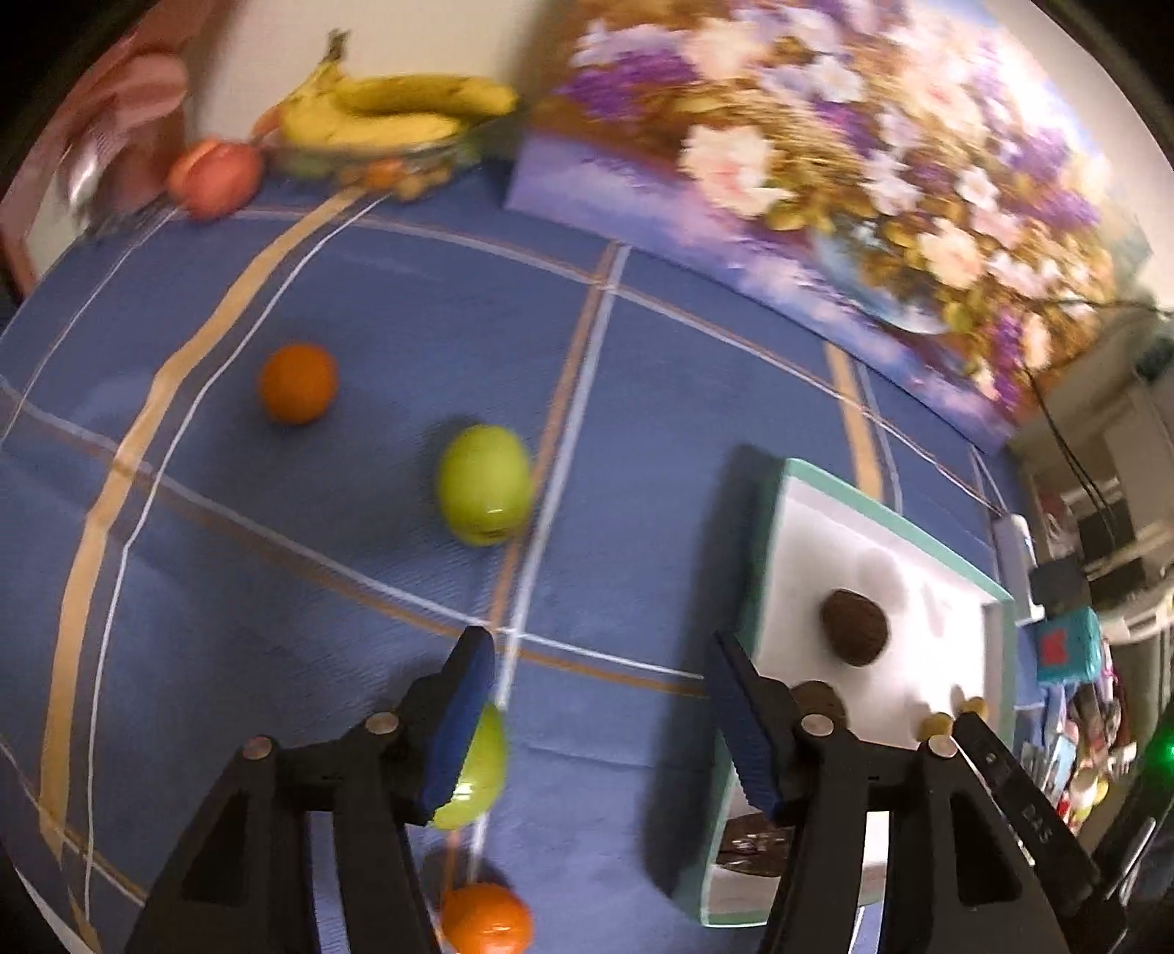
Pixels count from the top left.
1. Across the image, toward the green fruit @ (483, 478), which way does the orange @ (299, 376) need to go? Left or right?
Right
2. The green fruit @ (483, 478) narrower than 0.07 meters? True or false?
True
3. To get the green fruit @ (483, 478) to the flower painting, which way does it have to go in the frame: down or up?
Up
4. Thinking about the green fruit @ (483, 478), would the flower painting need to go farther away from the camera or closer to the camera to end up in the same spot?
Closer
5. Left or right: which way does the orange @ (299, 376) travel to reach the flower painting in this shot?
Right
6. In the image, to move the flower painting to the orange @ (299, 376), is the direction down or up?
Down
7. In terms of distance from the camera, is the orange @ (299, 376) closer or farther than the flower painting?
Closer
